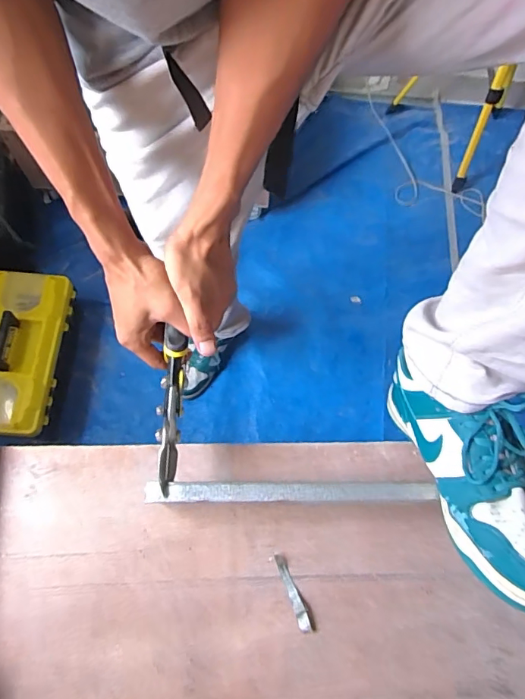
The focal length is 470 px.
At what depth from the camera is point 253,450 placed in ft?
1.68

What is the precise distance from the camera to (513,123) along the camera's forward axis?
1644 millimetres

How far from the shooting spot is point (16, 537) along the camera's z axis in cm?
47.9

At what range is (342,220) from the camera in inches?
59.39

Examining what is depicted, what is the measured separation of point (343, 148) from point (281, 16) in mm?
1382

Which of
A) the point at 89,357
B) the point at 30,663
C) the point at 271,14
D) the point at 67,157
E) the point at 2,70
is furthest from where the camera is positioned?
the point at 89,357

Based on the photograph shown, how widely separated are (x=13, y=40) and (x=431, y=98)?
5.562 feet

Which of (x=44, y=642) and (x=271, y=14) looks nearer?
(x=271, y=14)

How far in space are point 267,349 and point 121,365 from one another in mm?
404

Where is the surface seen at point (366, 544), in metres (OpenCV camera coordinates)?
(0.106, 0.201, 0.487)

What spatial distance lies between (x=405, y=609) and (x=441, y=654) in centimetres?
4.9

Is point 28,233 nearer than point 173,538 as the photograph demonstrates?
No

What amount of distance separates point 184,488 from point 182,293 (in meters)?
0.19

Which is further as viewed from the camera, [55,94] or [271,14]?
[55,94]

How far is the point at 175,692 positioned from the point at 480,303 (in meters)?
0.44

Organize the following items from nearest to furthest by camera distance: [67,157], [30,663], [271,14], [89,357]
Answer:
[271,14] < [67,157] < [30,663] < [89,357]

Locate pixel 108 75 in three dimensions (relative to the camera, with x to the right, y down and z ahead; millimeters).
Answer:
(-133, -237, 409)

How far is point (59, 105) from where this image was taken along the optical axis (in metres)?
0.37

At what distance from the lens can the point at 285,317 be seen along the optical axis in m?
1.40

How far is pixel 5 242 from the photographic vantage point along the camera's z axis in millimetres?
1232

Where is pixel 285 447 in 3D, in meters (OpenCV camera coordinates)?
(0.025, 0.108, 0.522)

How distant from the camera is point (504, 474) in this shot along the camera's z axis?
40.4 centimetres

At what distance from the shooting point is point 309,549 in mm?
483
